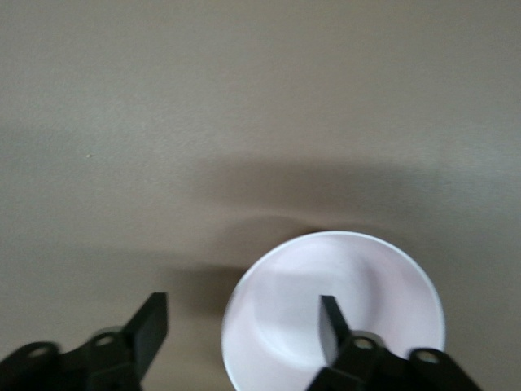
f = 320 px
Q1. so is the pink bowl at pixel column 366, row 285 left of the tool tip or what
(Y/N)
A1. N

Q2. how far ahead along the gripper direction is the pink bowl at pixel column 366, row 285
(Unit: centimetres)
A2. 4.6 centimetres

